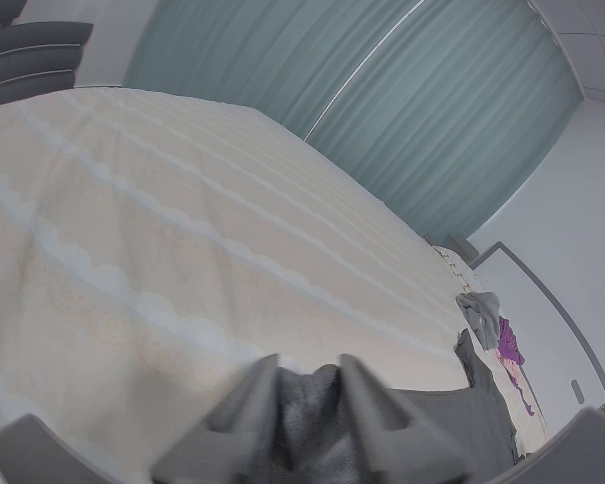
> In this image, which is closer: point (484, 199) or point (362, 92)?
point (362, 92)
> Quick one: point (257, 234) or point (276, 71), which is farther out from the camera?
point (276, 71)
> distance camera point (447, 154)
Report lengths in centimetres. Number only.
119.2
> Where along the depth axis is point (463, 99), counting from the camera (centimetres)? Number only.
94.9
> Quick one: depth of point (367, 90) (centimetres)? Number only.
107.3
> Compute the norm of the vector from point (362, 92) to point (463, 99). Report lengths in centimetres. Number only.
70.3
